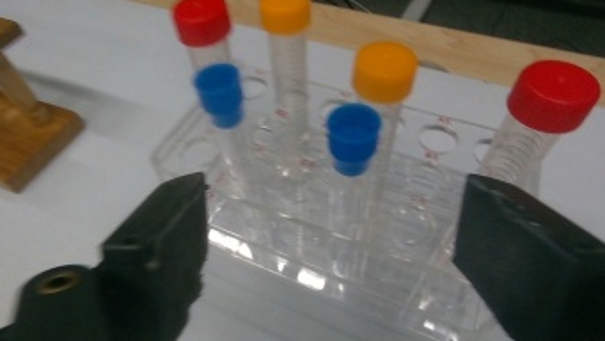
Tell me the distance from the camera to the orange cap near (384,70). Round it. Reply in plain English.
Maybe 5 inches.
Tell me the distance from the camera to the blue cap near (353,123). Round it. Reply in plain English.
Maybe 5 inches.
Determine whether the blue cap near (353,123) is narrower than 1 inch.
yep
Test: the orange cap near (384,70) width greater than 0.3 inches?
yep
